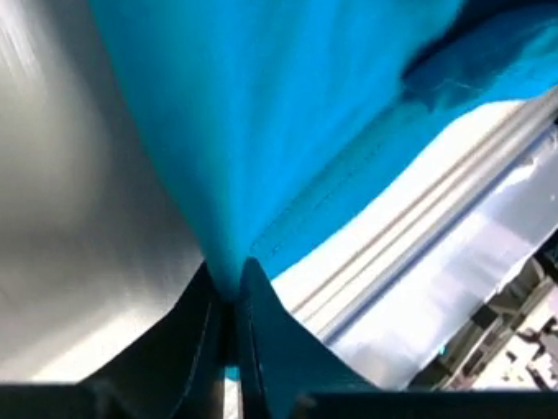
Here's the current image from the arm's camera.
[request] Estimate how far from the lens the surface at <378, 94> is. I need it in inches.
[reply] Roughly 6.4 inches from the viewpoint.
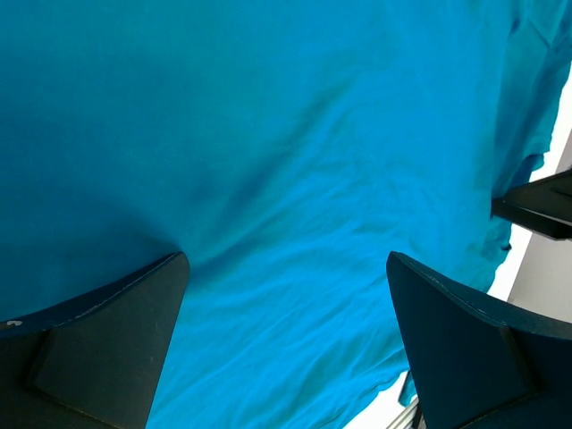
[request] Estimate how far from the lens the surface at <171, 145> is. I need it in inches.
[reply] Roughly 4.9 inches from the viewpoint.
